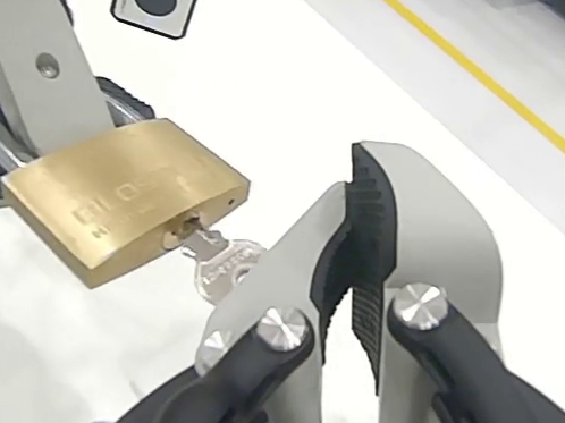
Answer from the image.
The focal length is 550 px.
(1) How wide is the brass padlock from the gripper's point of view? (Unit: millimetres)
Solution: 46 millimeters
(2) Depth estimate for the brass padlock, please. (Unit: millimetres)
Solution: 123 millimeters
